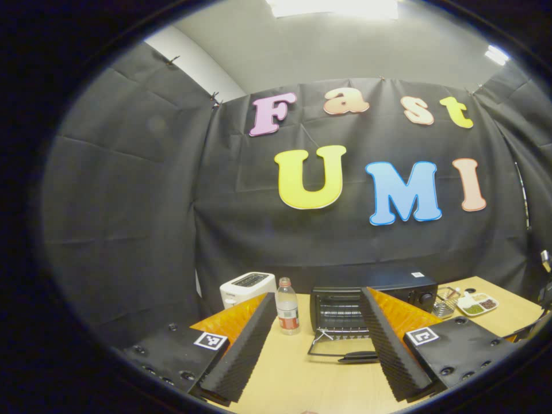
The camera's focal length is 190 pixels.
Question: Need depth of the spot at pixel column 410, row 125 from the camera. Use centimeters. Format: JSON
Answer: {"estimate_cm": 70.5}

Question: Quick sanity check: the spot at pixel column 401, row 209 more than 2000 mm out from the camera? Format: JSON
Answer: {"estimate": false}

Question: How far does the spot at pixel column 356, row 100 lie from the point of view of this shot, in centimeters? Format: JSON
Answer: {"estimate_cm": 85.6}

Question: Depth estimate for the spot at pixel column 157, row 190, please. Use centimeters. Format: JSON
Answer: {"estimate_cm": 76.2}

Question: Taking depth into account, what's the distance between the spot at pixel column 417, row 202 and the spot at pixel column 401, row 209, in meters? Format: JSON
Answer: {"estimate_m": 0.094}

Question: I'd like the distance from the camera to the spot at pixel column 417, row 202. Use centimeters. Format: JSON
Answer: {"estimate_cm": 65.2}

